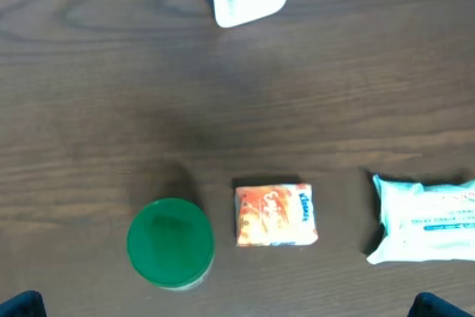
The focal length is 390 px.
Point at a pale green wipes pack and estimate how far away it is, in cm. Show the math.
Pixel: (438, 217)
Endpoints: (436, 185), (436, 259)
Size in pixels = 259 - 185 = 74 px
True size ~ 7.0 cm
Distance from the camera = focal length * true size / size in pixels = 390 * 7.0 / 74 = 36.9 cm
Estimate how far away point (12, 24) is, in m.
0.443
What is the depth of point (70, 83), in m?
0.422
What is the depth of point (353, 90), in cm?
42.9
